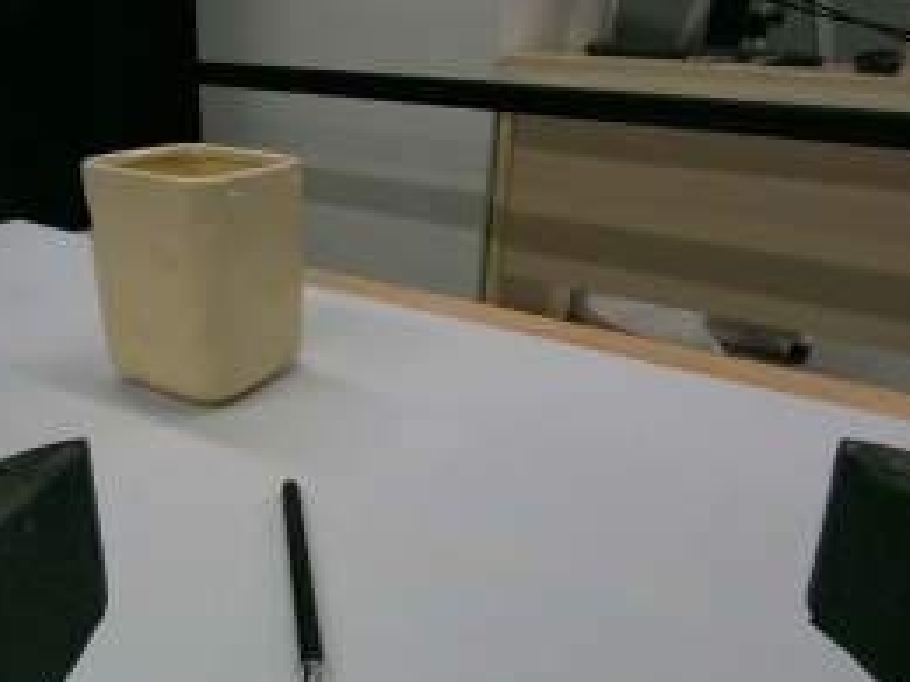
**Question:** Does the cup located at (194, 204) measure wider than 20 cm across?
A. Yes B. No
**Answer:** B.

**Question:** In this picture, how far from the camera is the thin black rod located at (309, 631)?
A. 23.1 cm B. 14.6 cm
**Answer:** A.

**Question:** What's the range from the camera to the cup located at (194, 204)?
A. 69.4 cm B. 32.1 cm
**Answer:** B.

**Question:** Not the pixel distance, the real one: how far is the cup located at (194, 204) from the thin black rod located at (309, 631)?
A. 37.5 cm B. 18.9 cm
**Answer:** B.

